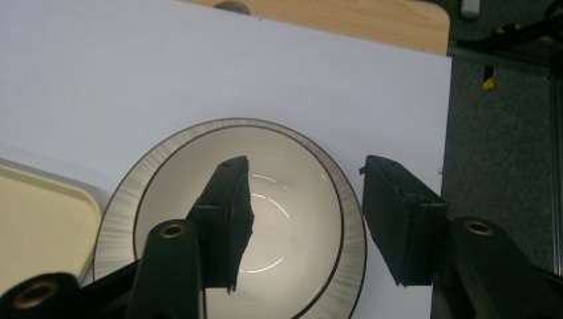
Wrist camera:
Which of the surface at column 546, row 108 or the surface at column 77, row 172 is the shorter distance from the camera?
the surface at column 77, row 172
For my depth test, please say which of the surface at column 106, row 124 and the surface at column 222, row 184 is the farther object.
the surface at column 106, row 124
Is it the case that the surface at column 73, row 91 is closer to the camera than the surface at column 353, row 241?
no
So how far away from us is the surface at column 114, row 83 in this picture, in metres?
0.281 m
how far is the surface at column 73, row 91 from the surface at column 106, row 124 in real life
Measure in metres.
0.056 m
